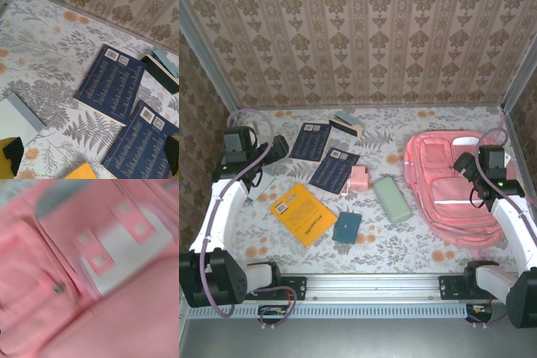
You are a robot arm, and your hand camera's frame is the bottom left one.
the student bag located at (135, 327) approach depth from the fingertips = 6.5 centimeters.
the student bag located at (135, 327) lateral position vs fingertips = 4.6 centimeters right.
